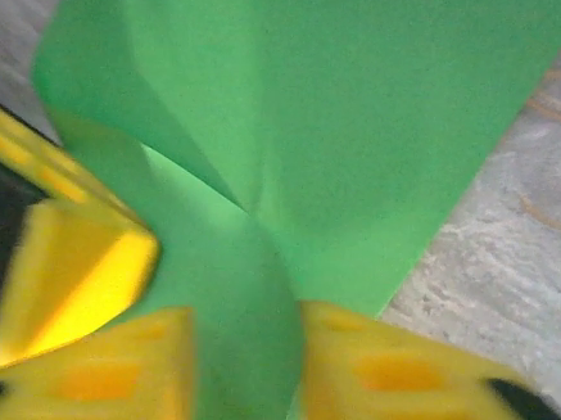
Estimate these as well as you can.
**Question:** Give the sideways, vertical and forward/back distances from the fingertips to the green paper at [320, 16]. (in cm) Round it.
**Answer:** 2 cm to the right; 5 cm up; 4 cm forward

